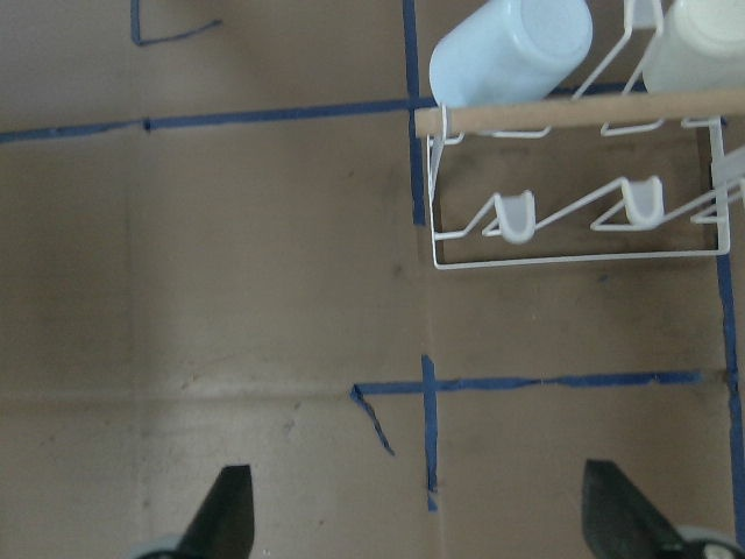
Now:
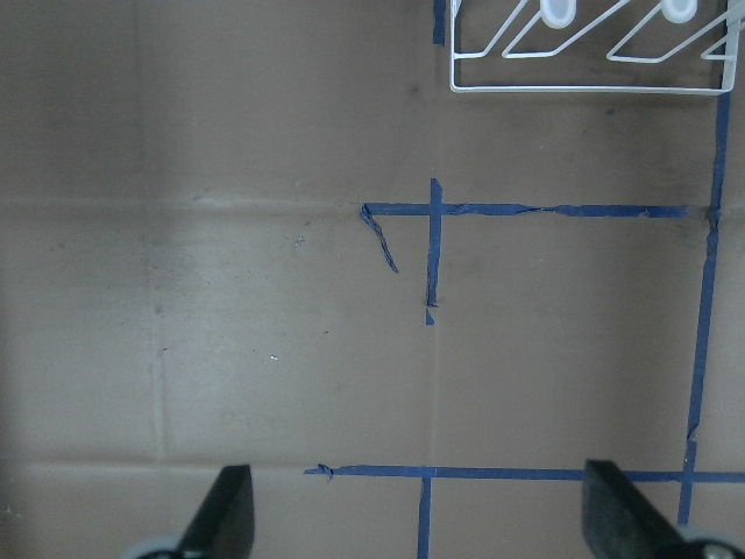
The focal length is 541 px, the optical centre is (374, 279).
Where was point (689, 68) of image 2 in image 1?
[681, 232]
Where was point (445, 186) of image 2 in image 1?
[437, 362]
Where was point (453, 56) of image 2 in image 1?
[433, 236]
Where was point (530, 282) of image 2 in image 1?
[537, 461]
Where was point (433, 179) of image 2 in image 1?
[424, 356]
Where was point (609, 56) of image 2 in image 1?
[593, 226]
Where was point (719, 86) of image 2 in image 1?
[716, 248]
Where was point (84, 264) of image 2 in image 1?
[73, 458]
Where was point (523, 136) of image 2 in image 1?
[514, 308]
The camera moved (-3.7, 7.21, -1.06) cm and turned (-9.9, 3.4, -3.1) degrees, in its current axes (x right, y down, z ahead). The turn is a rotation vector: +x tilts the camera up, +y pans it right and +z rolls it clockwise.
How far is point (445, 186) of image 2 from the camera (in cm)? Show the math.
In image 1: (437, 362)
Lens distortion: small
Without the rotation = (437, 362) rotated by (9.9, -3.4, 3.1) degrees = (402, 270)
Disparity in y = 270 − 186 = 84 px
Pixels from centre = 270 − 279 = -9 px
Depth = (focal length × move down − pixels from centre × move ahead) ÷ disparity = (541 × 7.21 − (-9) × (-1.06)) ÷ 84 = (3900.61 − 9.54) ÷ 84 = 3891.07 ÷ 84 = 46.3 cm
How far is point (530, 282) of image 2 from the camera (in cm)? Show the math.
In image 1: (537, 461)
Lens distortion: small
Without the rotation = (537, 461) rotated by (9.9, -3.4, 3.1) degrees = (489, 367)
Disparity in y = 367 − 282 = 85 px
Pixels from centre = 367 − 279 = 88 px
Depth = (focal length × move down − pixels from centre × move ahead) ÷ disparity = (541 × 7.21 − 88 × (-1.06)) ÷ 85 = (3900.61 − (-93.28)) ÷ 85 = 3993.89 ÷ 85 = 47.0 cm
